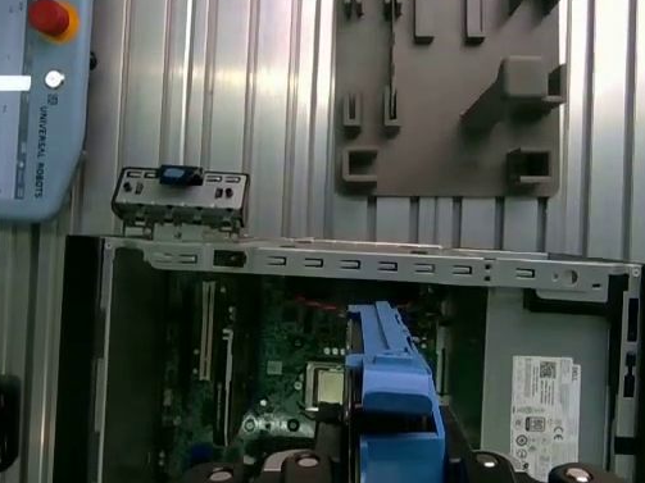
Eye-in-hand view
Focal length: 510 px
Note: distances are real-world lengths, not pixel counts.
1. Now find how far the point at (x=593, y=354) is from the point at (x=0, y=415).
51 cm.
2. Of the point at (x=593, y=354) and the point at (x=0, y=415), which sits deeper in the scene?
The point at (x=0, y=415).
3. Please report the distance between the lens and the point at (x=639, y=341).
29 cm.
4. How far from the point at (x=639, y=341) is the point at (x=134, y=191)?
34 cm.
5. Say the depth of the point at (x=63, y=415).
32 cm.
